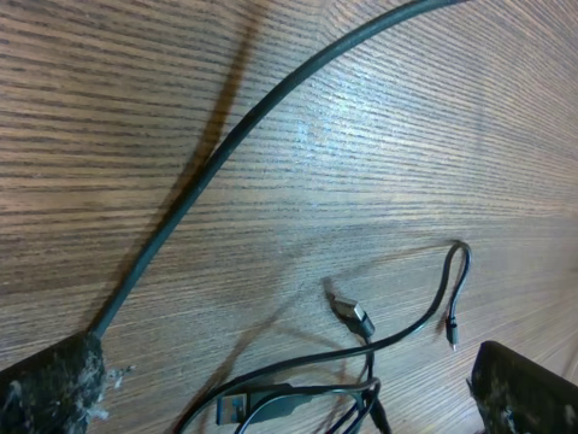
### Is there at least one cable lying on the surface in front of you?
Yes, there is a cable lying on the surface.

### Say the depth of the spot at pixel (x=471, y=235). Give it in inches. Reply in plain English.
The image puts the spot at pixel (x=471, y=235) at a depth of 10.0 inches.

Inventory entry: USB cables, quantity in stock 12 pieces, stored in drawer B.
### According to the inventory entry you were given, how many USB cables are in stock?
The entry says 12 pieces are in stock.

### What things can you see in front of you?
Black cables, plugs, a brown surface and gripper tips

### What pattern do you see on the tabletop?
Streaky wood grain lines

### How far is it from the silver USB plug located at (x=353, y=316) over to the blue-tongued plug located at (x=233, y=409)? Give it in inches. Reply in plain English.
As the crow flies, the silver USB plug located at (x=353, y=316) to the blue-tongued plug located at (x=233, y=409) is 2.7 inches.

